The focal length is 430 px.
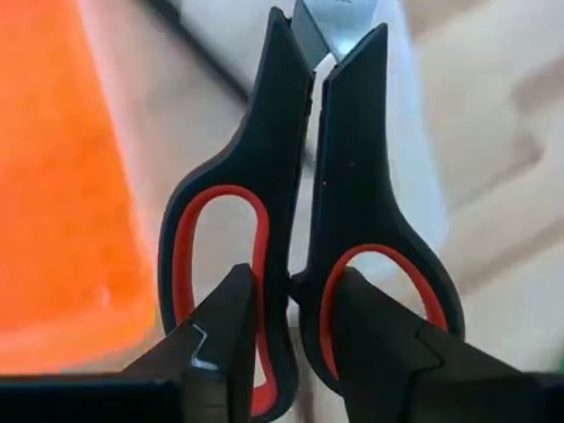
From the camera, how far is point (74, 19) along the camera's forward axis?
228 mm

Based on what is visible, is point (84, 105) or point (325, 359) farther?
point (84, 105)

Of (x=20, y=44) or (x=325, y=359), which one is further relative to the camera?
(x=20, y=44)

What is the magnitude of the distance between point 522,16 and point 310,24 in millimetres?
221

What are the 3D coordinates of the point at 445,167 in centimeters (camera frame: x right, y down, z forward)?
(9.1, -2.5, 24.5)

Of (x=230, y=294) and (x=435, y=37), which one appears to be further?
(x=435, y=37)

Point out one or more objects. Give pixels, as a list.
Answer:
- scissors (309, 220)

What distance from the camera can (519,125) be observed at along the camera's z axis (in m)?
0.249

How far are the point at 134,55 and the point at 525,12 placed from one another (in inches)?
8.87

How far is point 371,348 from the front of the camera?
7.6cm

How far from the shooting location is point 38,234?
23.7 cm

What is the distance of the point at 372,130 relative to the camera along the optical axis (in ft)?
0.310

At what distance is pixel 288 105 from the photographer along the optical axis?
3.63 inches

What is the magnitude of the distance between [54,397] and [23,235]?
24.1 cm

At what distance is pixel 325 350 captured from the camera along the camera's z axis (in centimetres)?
10.1

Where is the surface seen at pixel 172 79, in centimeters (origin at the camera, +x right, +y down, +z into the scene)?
(-6.4, -7.6, 24.2)

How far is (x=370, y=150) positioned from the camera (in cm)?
9.5

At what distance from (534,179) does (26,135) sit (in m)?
0.292
